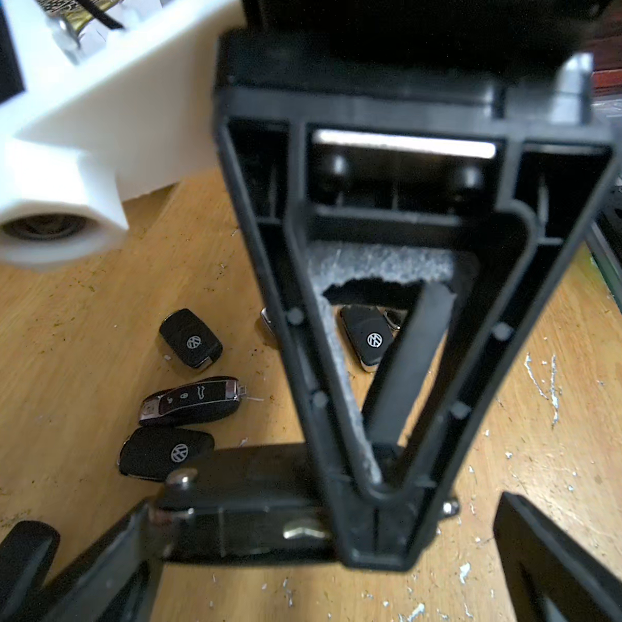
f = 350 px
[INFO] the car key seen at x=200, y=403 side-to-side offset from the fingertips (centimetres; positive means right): -9.2
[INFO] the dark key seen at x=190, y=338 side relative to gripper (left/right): left
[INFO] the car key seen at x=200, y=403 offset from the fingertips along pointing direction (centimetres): 14.0
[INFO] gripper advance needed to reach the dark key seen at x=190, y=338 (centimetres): 19.5
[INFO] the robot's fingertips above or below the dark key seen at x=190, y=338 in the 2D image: below
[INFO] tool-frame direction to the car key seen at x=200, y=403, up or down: down
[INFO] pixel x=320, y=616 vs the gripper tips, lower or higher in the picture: lower
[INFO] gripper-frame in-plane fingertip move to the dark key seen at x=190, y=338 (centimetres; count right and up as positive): -11.5, -6.4
